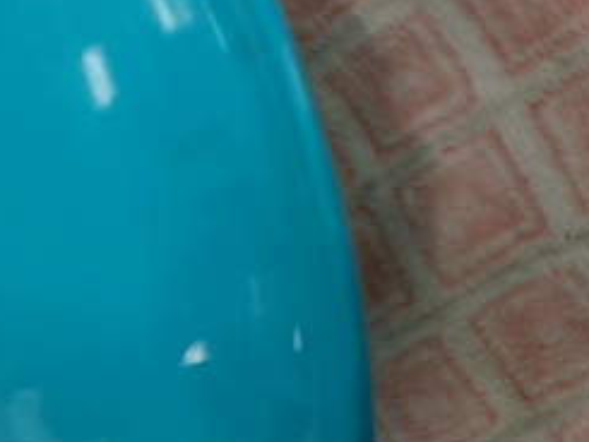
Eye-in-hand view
How far away from the viewer does pixel (426, 287) sit? [m] No need to be exact. Number only.
0.11
Give me the range from the camera to pixel (575, 114). [m] No need to be exact. Number only.
0.10
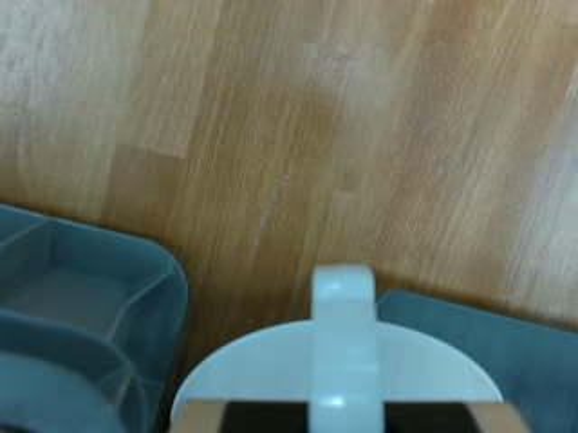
How far away from the viewer does pixel (340, 125) sit? [m] No need to be exact. Number only.
0.23
Give me the range from the camera to pixel (13, 199). [m] No need to be exact. Number only.
0.22
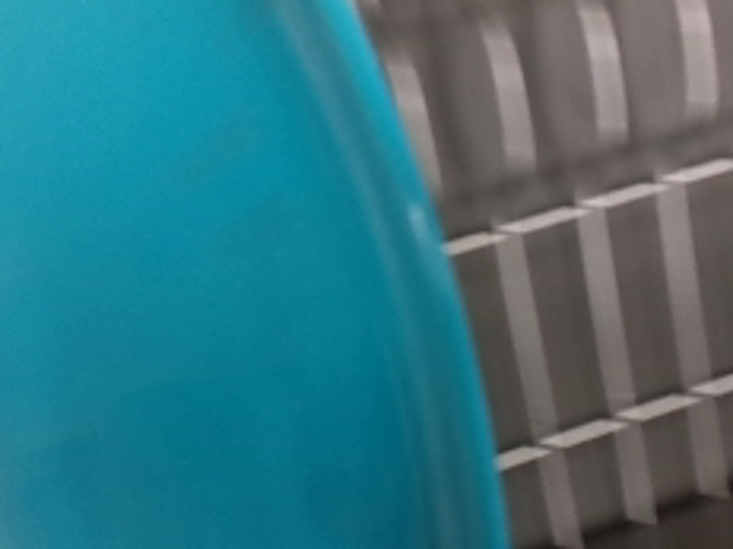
How far away from the viewer does pixel (579, 109) sit? [m] No need to be exact. Number only.
0.34
Give me the range from the camera to pixel (414, 109). [m] No need to be exact. Number only.
0.33
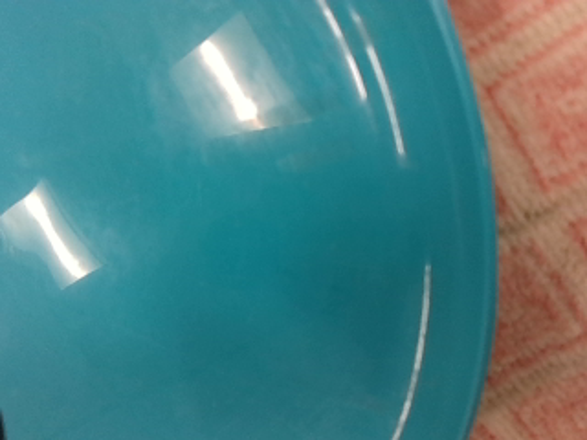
How far away from the viewer does pixel (72, 395) sit? [m] No need to be exact. Number only.
0.10
Give me the range from the camera to pixel (228, 261). [m] No need to be exact. Number only.
0.09
